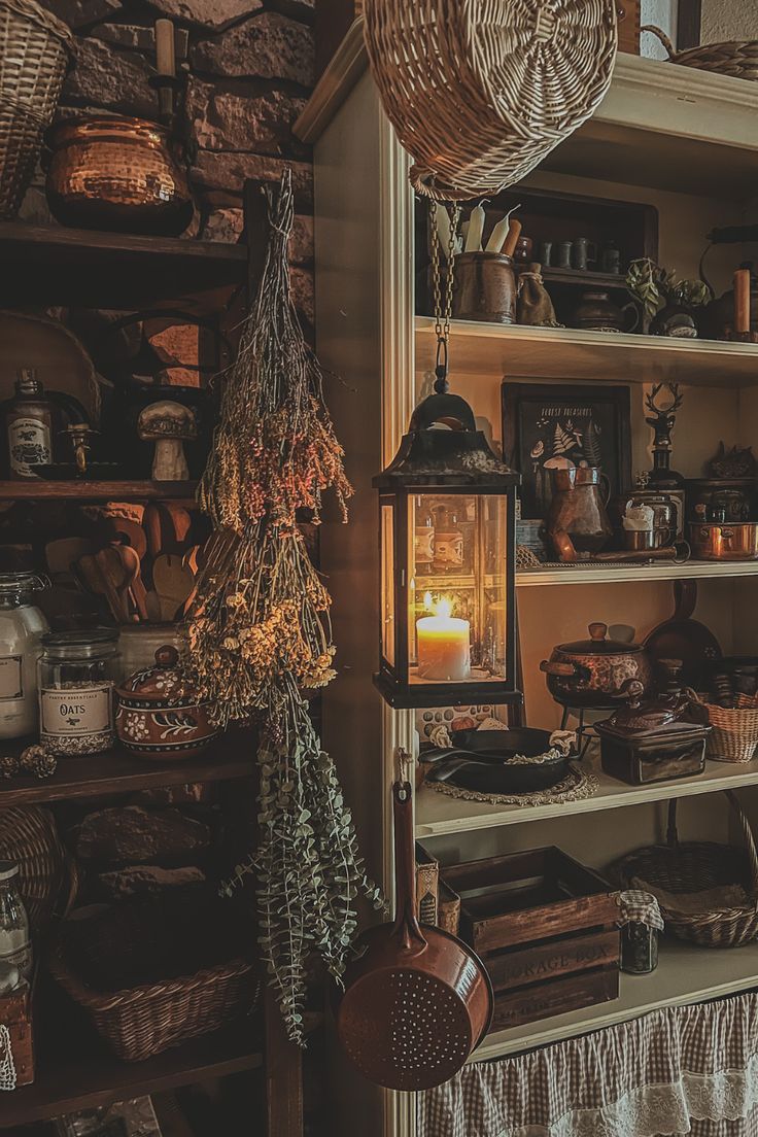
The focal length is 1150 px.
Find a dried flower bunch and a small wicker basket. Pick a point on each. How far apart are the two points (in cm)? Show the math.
Dried flower bunch: pixel (282, 629), depth ≈ 141.6 cm
Small wicker basket: pixel (162, 1005), depth ≈ 146.4 cm
Offset across the image ≈ 50.7 cm
Depth offset = 146.4 − 141.6 = 4.8 cm
Straight-line distance = √(offset across the image² + depth offset²) = √(50.7² + 4.8²) = 50.9 cm
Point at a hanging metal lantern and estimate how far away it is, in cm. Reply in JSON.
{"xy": [447, 564], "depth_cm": 142.3}
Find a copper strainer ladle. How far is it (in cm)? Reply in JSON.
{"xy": [413, 988], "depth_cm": 147.3}
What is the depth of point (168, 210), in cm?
142.0
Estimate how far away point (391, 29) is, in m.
1.112
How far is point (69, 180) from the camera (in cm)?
138.9
